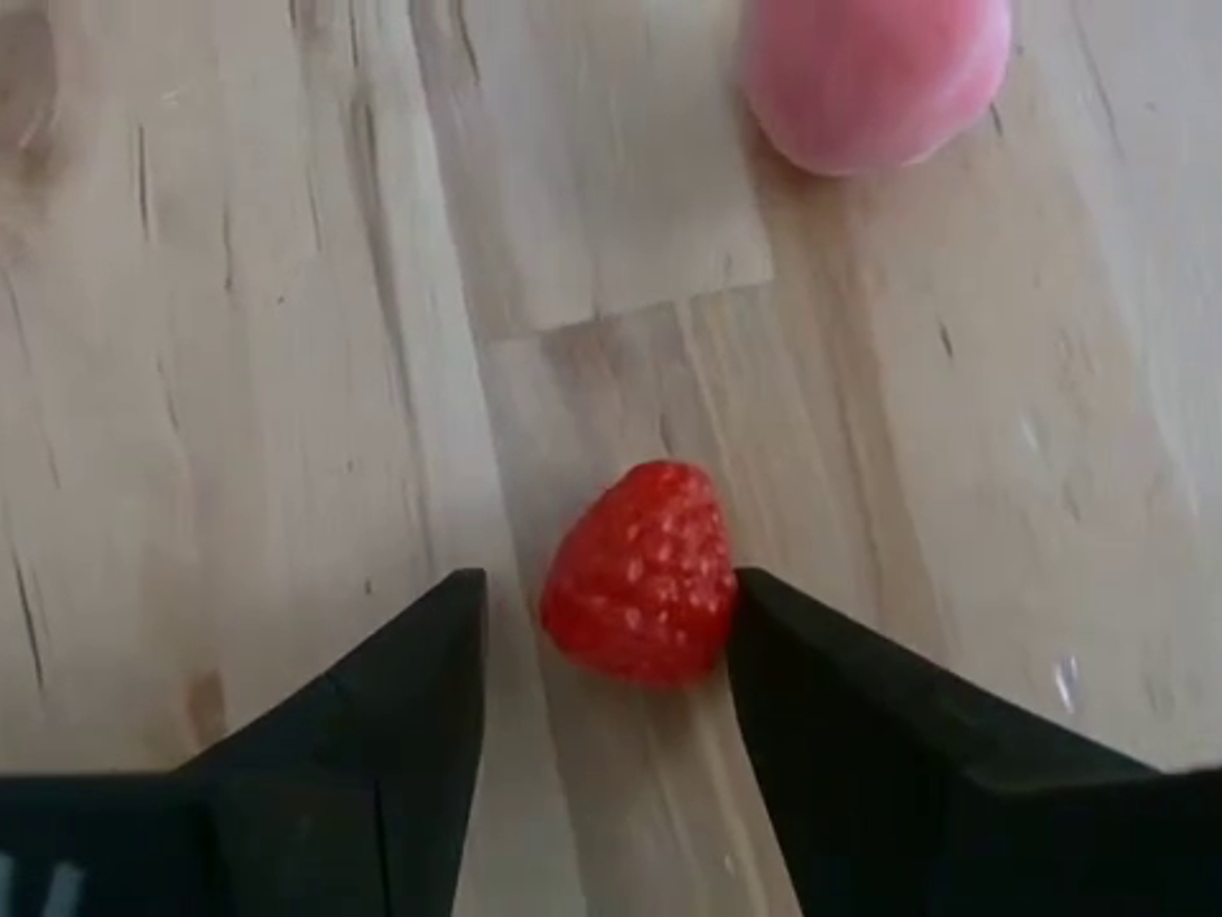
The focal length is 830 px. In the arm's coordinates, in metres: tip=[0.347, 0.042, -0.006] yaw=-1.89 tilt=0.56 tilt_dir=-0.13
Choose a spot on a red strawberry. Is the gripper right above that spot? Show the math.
Red strawberry: pixel (640, 594)
Where the gripper would land: (616, 601)
Error right in the picture ≈ 0.004 m
Error up in the picture ≈ 0.000 m
Picture right, in the arm's axes = (cos(yaw), sin(yaw)) = (cos(-1.89), sin(-1.89)) = (-0.314, -0.949)
Picture up, in the arm's axes = (-sin(yaw), cos(yaw)) = (0.949, -0.314)
Move = error right × picture right + error up × picture up = 0.004 × (-0.314, -0.949) + 0.000 × (0.949, -0.314) = (-0.001, -0.004) m
New position = tip + move = (0.347, 0.042) + (-0.001, -0.004) = (0.346, 0.038) m
Length of the move = √((-0.001)² + (-0.004)²) = 0.004 m
Lined up (within 0.02 m)? 0.004 < 0.02, so yes
